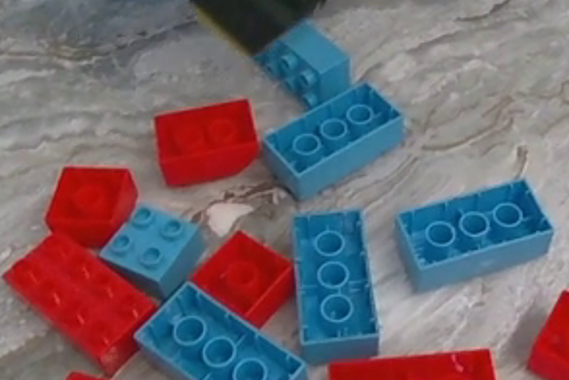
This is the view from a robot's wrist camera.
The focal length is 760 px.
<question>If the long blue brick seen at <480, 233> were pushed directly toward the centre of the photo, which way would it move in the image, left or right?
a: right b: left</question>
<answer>b</answer>
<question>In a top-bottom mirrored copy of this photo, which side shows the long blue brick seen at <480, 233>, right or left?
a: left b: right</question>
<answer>b</answer>
